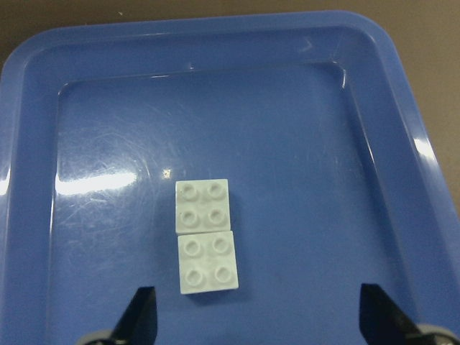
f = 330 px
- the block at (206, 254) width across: 3.1 cm
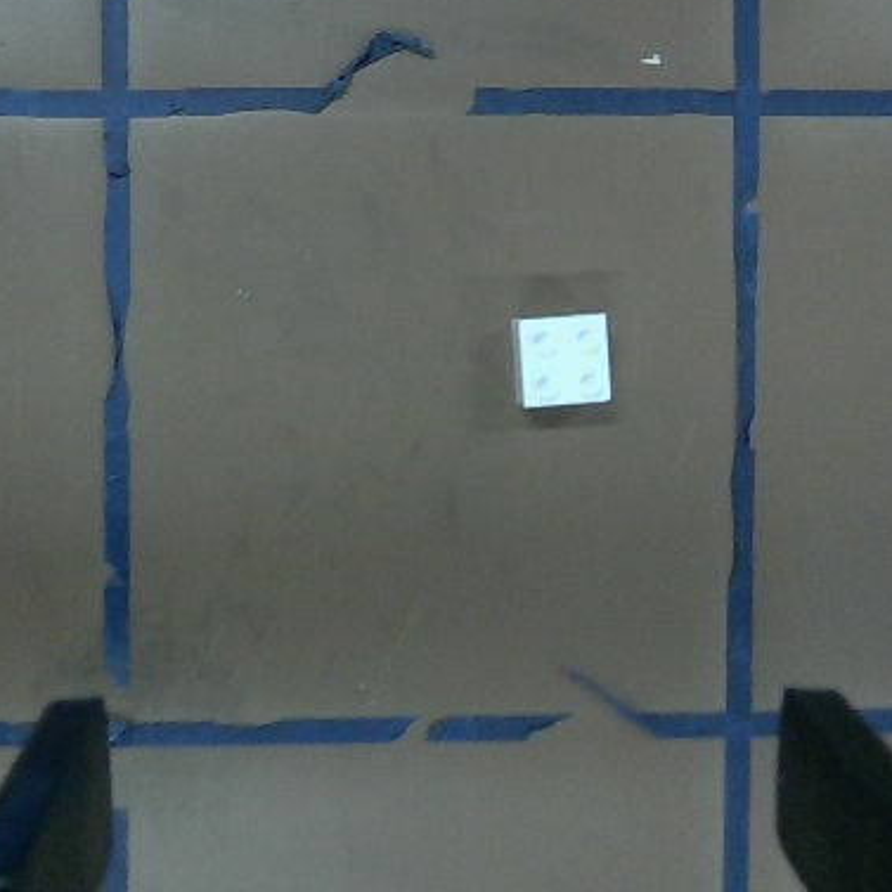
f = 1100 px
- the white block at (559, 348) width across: 3.3 cm
